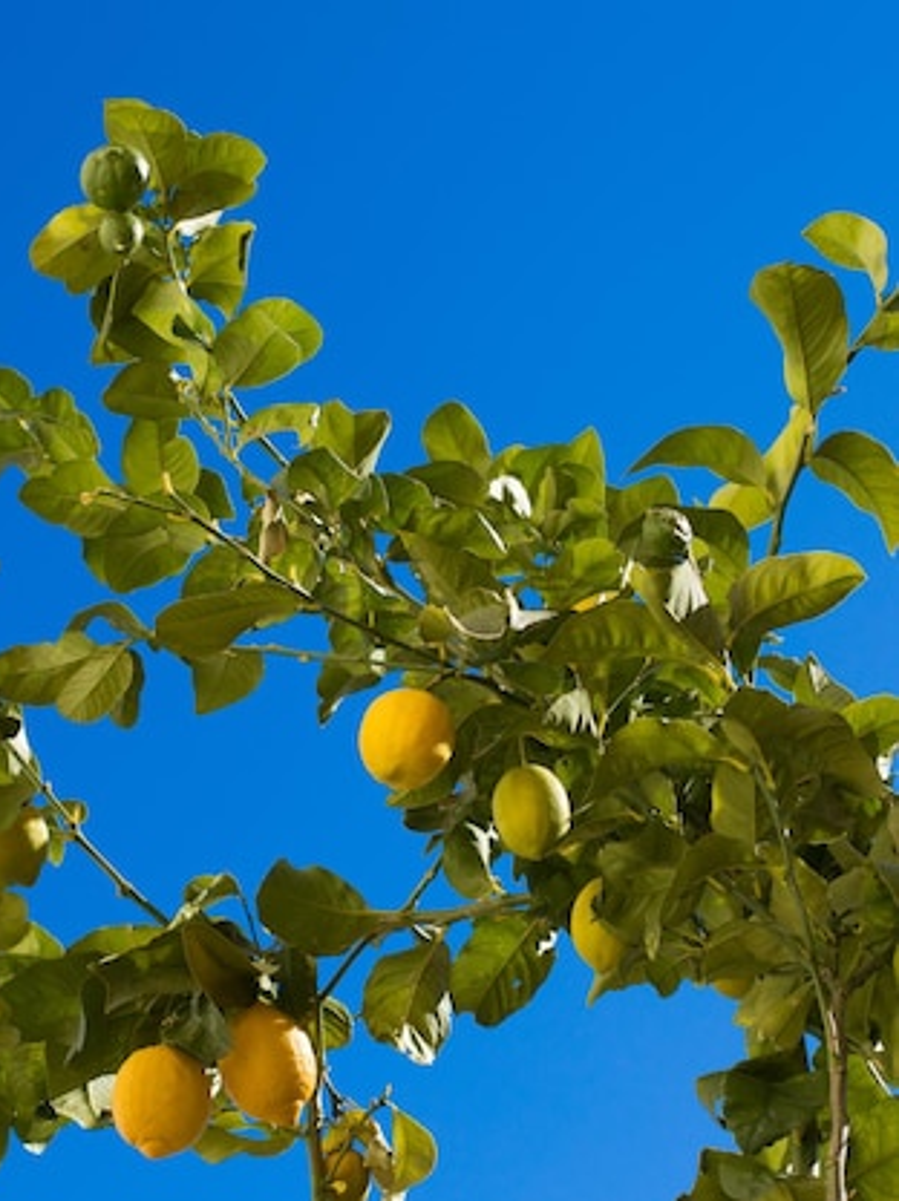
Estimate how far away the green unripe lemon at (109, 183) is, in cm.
318.7
